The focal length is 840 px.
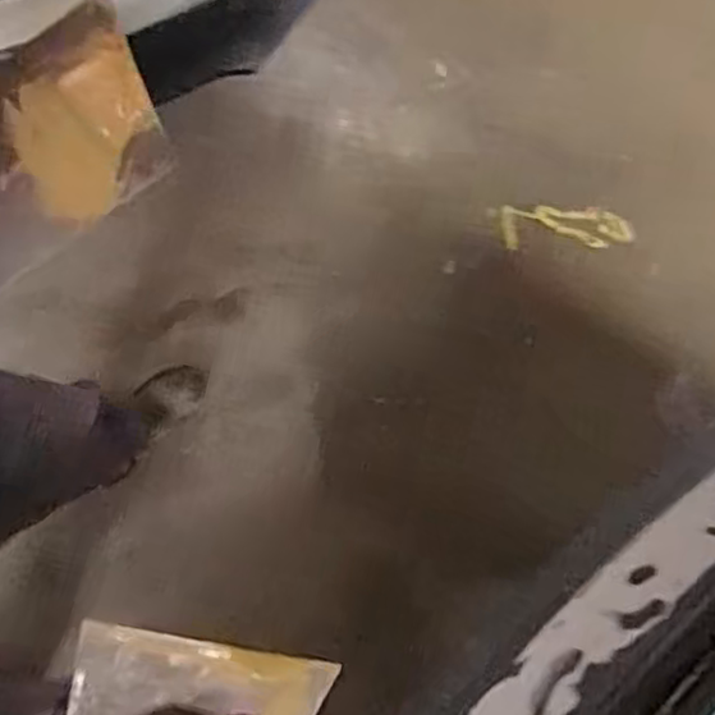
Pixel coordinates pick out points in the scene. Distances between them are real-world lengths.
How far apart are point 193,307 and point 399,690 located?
73.8 centimetres

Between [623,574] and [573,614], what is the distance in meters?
0.058

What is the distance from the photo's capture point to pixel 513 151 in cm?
177.2

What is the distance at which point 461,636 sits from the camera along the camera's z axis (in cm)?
133.9

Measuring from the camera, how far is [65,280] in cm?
154.3

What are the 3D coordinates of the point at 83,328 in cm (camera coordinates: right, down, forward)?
(-49.9, -5.4, 150.9)

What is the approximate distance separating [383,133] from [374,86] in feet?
0.362

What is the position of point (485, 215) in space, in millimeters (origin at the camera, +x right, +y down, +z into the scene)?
(254, -284, 1680)

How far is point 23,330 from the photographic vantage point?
1498 millimetres

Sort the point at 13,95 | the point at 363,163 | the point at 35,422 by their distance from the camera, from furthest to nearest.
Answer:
1. the point at 363,163
2. the point at 35,422
3. the point at 13,95

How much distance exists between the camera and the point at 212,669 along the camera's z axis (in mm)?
466

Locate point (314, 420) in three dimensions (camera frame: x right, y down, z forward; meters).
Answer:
(-0.081, 0.113, 1.543)

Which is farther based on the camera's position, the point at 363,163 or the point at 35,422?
the point at 363,163

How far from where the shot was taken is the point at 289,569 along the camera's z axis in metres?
1.436

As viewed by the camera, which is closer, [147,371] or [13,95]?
[13,95]

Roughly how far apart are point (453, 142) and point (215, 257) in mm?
558

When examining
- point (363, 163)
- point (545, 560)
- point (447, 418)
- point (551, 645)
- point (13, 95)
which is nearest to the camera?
point (13, 95)

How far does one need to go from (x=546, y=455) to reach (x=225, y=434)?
0.566m

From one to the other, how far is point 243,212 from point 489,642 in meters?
0.890

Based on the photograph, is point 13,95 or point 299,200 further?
point 299,200

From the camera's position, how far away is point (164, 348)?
1.522m

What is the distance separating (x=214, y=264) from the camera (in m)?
1.593

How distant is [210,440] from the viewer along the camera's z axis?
1520 mm
